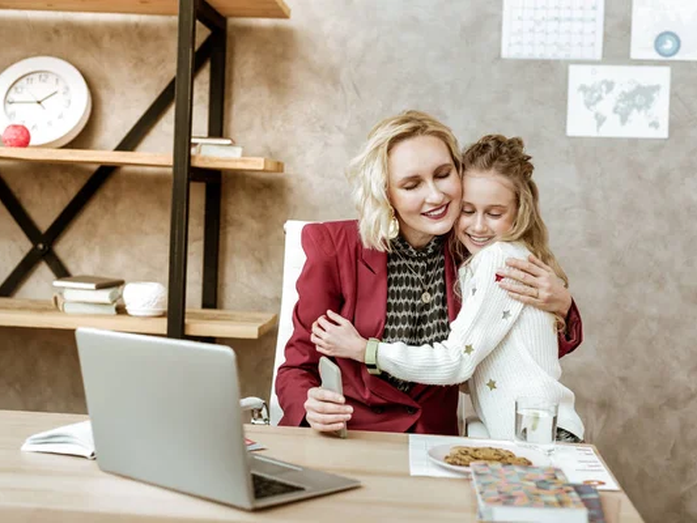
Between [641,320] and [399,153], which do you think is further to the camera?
[641,320]

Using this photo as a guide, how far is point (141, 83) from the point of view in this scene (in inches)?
109

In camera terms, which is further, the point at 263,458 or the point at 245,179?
the point at 245,179

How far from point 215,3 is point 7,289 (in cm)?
118

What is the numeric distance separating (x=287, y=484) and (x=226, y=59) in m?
1.88

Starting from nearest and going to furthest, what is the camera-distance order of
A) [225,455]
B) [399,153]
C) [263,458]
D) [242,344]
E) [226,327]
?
[225,455]
[263,458]
[399,153]
[226,327]
[242,344]

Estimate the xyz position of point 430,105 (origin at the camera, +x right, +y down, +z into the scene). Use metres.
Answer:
(0.26, -0.50, 2.68)

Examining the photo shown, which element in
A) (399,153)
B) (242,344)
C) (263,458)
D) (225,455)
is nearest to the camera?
(225,455)

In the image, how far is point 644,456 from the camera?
8.85 feet

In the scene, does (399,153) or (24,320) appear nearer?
(399,153)

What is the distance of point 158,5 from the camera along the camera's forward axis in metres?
2.59

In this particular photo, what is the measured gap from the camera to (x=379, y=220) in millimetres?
1823

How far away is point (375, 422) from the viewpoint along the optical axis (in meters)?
1.80

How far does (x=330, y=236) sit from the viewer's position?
6.21 ft

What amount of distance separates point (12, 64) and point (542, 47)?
1724mm

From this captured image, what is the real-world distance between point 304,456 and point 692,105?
1912 millimetres

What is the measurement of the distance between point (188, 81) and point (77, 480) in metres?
1.42

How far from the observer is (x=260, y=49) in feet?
8.90

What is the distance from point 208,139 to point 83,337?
145 cm

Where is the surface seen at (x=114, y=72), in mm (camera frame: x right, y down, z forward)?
(-768, -620, 2765)

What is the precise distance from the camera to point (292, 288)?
2.05 meters

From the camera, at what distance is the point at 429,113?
2.68 m

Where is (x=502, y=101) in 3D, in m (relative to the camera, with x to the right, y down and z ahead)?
(0.49, -0.51, 2.66)
